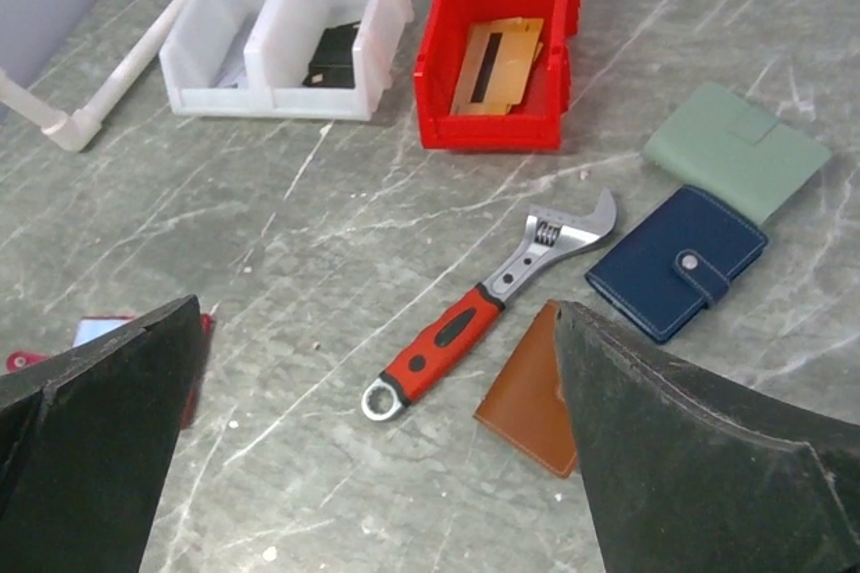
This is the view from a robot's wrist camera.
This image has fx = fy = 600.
State whether the card holder @ (x=663, y=274) appears left or right of the gripper.
right
How much more forward travel do the fingers need to be level with the card holder @ (x=663, y=274), in mm?
172
